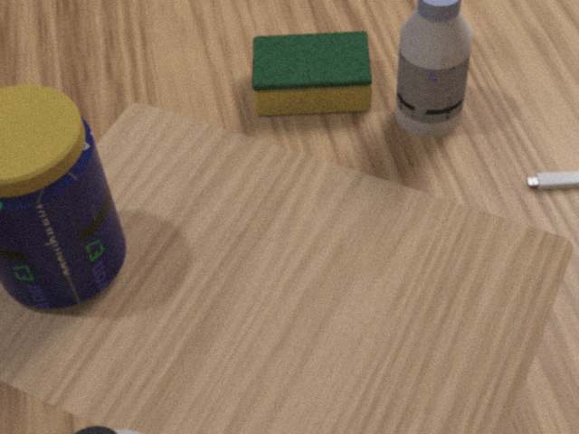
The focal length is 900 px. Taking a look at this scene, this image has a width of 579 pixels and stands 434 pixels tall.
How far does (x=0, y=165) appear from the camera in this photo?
51.6cm

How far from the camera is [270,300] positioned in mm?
604

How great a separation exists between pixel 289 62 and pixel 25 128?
24.0 cm

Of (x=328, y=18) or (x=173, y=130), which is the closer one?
(x=173, y=130)

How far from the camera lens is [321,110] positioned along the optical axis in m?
0.710

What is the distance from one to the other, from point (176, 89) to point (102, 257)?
0.660ft

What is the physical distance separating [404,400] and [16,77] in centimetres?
43.1

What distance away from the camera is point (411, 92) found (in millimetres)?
664

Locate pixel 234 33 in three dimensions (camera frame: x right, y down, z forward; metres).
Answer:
(-0.047, -0.159, 0.782)

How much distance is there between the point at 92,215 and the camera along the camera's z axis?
0.563m

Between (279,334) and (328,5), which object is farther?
(328,5)

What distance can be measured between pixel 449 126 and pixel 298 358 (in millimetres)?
226

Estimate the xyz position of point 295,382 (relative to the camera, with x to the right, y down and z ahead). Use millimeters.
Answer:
(4, 103, 565)

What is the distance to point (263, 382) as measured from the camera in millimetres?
566

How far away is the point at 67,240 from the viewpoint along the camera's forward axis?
1.825ft

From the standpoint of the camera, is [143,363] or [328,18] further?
[328,18]

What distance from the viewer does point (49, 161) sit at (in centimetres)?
51.6
